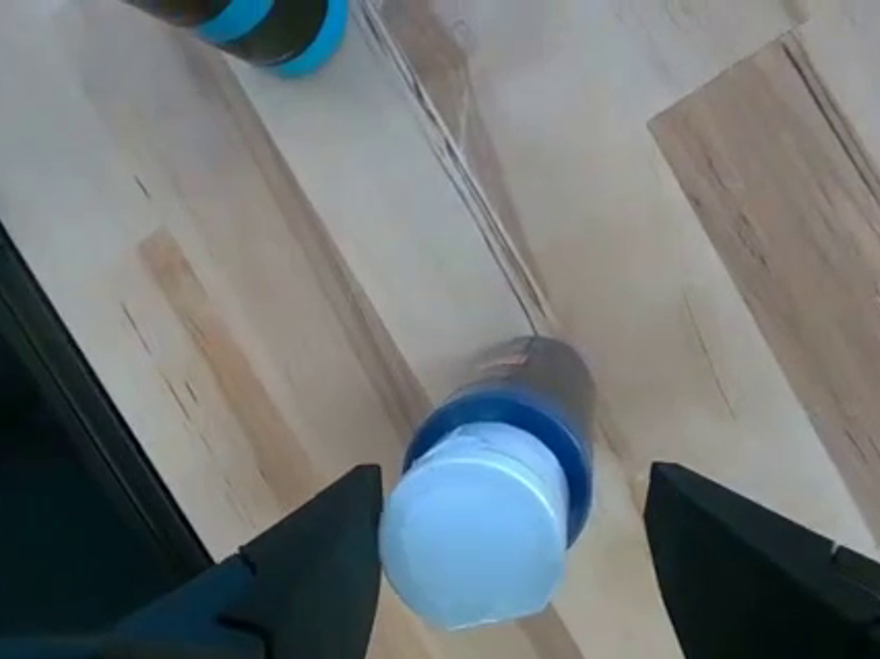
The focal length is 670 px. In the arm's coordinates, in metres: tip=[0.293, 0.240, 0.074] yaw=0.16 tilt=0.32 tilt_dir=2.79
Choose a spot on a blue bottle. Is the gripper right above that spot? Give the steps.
Blue bottle: at (482, 486)
Spot straight below the gripper: (523, 488)
Error right in the picture ≈ -0.002 m
Error up in the picture ≈ 0.005 m
Picture right, in the arm's axes = (cos(yaw), sin(yaw)) = (cos(0.16), sin(0.16)) = (0.987, 0.159)
Picture up, in the arm's axes = (-sin(yaw), cos(yaw)) = (-0.159, 0.987)
Move = error right × picture right + error up × picture up = -0.002 × (0.987, 0.159) + 0.005 × (-0.159, 0.987) = (-0.003, 0.005) m
Target = tip + move = (0.293, 0.240) + (-0.003, 0.005) = (0.290, 0.245) m
Distance to move = √((-0.003)² + 0.005²) = 0.006 m
Lined up (within 0.02 m)? 0.006 < 0.02, so yes
